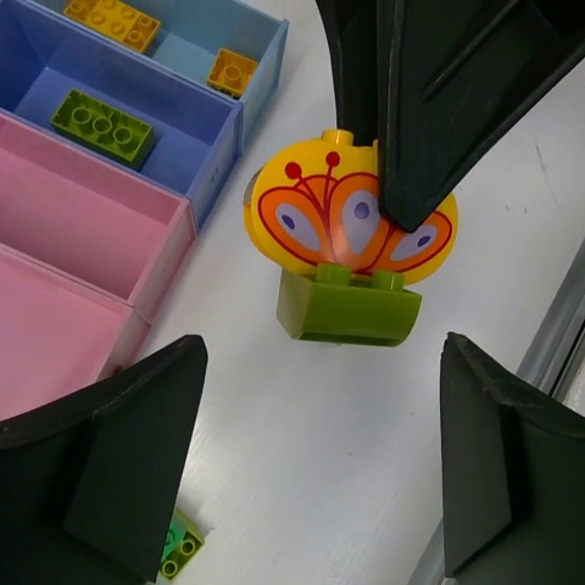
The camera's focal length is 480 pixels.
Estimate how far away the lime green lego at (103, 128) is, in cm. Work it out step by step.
Physical size ≈ 6.9 cm
Edges: (60, 108), (149, 150)
Apparent size = √((149 − 60)² + (150 − 108)²) = 98 px
Depth = focal length × physical size ÷ apparent size = 480 × 6.9 ÷ 98 = 33.8 cm
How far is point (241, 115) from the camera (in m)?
0.323
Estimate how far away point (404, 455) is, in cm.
36.5
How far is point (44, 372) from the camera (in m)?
0.328
